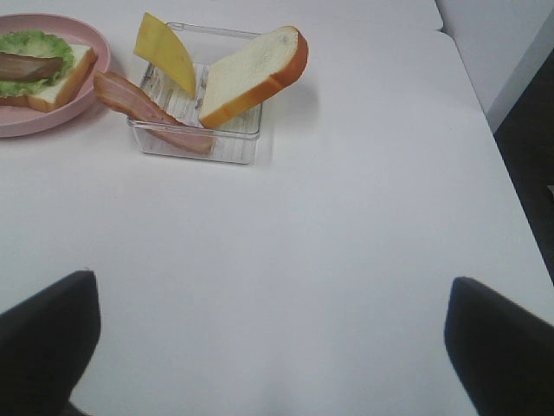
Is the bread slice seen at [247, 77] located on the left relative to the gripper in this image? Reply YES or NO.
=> YES.
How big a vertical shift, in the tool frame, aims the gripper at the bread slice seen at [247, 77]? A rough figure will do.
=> 0.02 m up.
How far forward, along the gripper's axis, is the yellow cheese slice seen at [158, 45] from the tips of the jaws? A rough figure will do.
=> 0.42 m.
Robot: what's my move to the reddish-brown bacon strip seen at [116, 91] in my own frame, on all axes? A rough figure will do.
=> 0.15 m to the left, then 0.01 m up, then 0.32 m forward.
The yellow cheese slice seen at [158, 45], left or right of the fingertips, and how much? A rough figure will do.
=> 0.12 m to the left.
